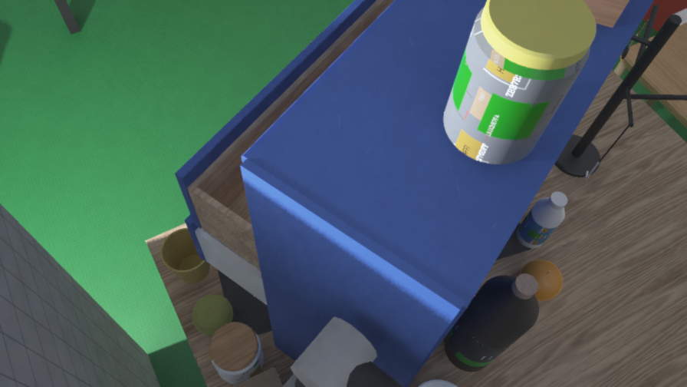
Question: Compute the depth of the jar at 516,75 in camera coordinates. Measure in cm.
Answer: 39.7 cm.

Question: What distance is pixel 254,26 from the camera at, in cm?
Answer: 222.2 cm.

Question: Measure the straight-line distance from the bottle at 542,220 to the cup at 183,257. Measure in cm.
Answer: 66.9 cm.

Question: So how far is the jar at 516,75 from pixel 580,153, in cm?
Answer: 88.9 cm.

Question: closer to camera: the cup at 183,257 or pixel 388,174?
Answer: Pixel 388,174.

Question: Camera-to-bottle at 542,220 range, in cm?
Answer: 102.2 cm.

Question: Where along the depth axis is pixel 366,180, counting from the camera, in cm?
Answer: 48.1 cm.

